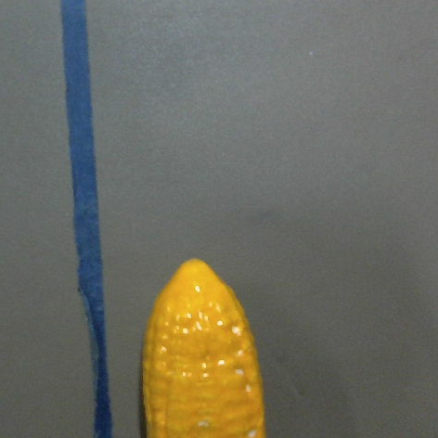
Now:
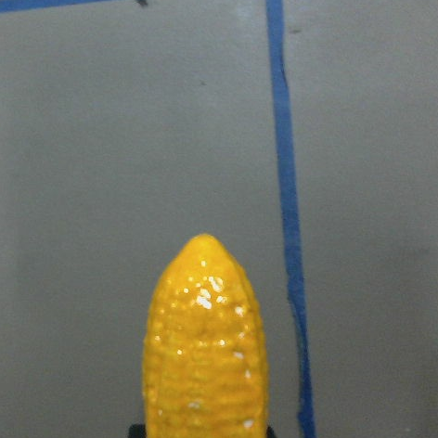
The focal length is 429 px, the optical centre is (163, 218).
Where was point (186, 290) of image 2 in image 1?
moved
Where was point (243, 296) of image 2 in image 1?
moved
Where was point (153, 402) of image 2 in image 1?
moved
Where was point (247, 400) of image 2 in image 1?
moved
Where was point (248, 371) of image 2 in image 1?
moved
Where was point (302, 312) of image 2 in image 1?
[100, 306]
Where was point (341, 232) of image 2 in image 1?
[154, 192]
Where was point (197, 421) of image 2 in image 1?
moved
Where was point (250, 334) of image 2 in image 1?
moved
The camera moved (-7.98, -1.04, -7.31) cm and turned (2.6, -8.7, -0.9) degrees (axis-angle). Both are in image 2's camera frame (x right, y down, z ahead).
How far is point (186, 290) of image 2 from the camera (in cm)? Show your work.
In image 1: it moved, so can't triangulate
Estimated depth ≈ 13.5 cm
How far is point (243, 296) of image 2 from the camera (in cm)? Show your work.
In image 1: it moved, so can't triangulate
Estimated depth ≈ 13.6 cm
